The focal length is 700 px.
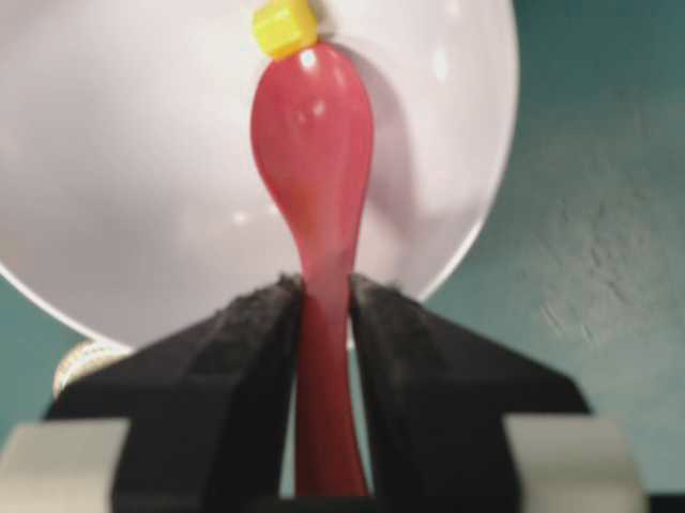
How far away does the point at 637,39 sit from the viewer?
0.710 feet

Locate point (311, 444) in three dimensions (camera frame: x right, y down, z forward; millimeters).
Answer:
(-6, 37, 147)

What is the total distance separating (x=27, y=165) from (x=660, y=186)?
0.202 meters

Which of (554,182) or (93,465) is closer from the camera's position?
(93,465)

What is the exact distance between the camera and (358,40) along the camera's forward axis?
0.207 meters

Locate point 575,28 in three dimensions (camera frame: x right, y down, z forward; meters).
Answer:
(0.074, -0.074, 0.216)

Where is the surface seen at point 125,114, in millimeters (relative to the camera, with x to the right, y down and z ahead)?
(-67, -48, 220)

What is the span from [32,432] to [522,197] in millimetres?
198

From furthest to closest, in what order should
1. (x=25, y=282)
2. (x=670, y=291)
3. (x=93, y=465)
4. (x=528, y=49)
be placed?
(x=670, y=291) > (x=528, y=49) > (x=25, y=282) > (x=93, y=465)

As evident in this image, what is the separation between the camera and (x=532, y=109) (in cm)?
22.8

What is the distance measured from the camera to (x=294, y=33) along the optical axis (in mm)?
199

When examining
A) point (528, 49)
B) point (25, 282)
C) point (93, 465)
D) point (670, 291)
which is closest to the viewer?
point (93, 465)

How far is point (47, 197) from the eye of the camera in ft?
0.666

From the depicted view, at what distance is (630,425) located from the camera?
27.8 cm

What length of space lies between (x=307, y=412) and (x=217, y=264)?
83mm

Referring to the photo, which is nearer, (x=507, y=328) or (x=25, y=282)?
(x=25, y=282)

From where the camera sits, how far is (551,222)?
0.801 feet

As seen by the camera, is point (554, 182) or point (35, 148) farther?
point (554, 182)

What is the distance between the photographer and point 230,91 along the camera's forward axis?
0.221m

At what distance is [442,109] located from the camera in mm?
192

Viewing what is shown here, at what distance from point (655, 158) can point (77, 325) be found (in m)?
0.190

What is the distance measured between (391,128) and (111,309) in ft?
0.323

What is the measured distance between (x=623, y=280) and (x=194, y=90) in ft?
0.538
